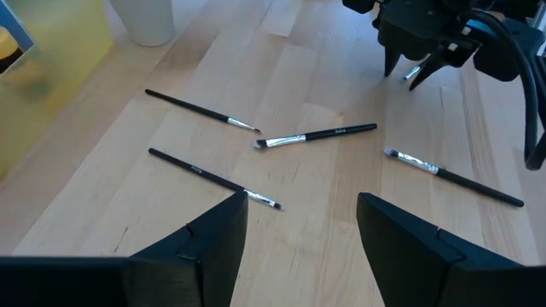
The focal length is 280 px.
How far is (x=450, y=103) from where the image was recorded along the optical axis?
0.336 m

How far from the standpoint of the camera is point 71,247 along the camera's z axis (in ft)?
0.731

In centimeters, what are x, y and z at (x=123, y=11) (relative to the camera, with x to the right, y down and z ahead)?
(-17.2, -16.3, 32.1)

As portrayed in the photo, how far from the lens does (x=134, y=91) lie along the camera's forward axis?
1.044ft

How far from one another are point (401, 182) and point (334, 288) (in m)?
0.123

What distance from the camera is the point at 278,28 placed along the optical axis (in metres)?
0.400

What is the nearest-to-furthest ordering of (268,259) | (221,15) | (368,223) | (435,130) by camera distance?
(368,223) → (268,259) → (435,130) → (221,15)

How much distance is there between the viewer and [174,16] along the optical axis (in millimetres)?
403

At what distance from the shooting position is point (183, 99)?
31.6 cm

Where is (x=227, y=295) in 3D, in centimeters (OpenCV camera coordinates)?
(-1.3, 4.1, 8.1)

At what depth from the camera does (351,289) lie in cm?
21.7

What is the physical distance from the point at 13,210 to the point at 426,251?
310mm

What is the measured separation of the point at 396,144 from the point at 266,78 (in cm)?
16.9

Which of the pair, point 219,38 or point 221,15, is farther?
point 221,15

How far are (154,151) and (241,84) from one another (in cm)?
12.7

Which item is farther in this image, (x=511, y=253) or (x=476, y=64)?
(x=476, y=64)

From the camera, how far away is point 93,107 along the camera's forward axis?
0.303 meters

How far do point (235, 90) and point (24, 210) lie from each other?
0.744 feet

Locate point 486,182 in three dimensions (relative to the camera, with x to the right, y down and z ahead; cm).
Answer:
(21.6, 2.9, 27.7)

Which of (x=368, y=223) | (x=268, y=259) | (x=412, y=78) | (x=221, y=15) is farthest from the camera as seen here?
(x=221, y=15)

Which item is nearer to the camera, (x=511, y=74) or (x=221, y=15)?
(x=511, y=74)

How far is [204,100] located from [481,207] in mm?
303

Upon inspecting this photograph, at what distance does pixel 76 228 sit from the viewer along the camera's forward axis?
0.231 metres
